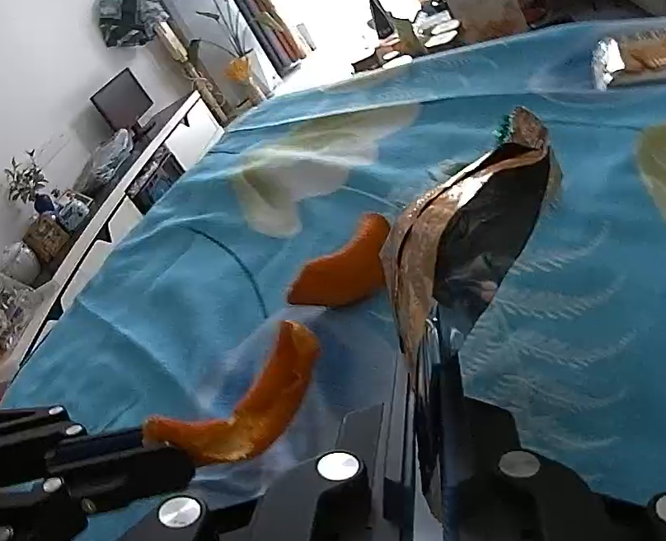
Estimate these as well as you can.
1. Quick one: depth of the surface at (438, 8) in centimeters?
Roughly 144.2 centimeters.
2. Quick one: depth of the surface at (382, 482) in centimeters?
Roughly 7.9 centimeters.
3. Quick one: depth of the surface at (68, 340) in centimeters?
Roughly 36.3 centimeters.
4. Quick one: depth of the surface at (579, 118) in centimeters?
Roughly 22.7 centimeters.
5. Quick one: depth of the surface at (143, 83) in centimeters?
Roughly 288.4 centimeters.
